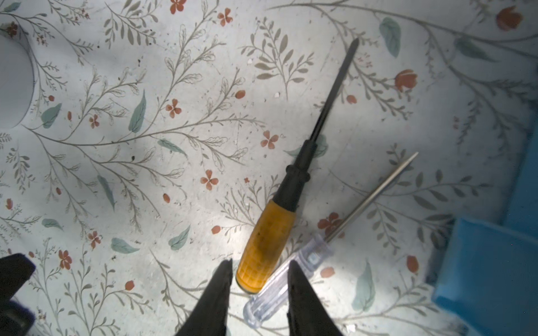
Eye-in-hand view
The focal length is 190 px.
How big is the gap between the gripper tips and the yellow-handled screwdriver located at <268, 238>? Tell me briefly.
2.1 cm in a straight line.
